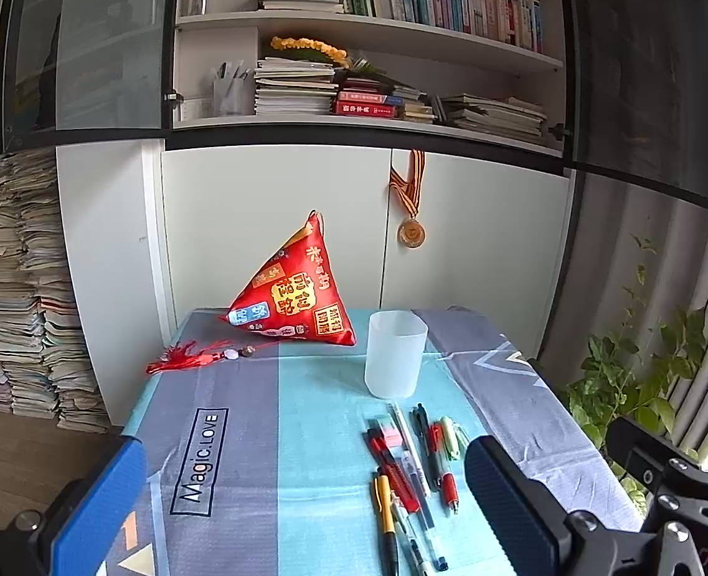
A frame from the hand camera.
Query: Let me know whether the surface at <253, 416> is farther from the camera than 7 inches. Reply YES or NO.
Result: YES
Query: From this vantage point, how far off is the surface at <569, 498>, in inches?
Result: Somewhere near 12.7 inches.
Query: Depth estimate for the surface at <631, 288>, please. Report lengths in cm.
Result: About 77.9 centimetres from the camera.
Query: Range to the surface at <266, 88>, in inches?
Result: Around 31.2 inches.
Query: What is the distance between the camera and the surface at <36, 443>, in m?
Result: That's 0.863 metres.
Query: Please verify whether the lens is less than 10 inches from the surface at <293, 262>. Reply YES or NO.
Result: NO
